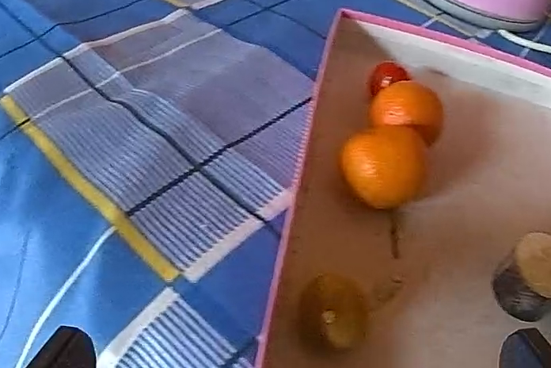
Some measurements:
After mirroring the image left-to-right, would the cut stub sit to the left or right of the brownish fruit located at [333, 312]?
Answer: left
Which side edge, left or right, would the cut stub leave the frame through if it took the longest horizontal path out?
Answer: left
If arms enter from the left and right edges of the photo and the nearer arm always does the grasp, should the left arm take the pink tray located at [458, 255]?
Answer: no
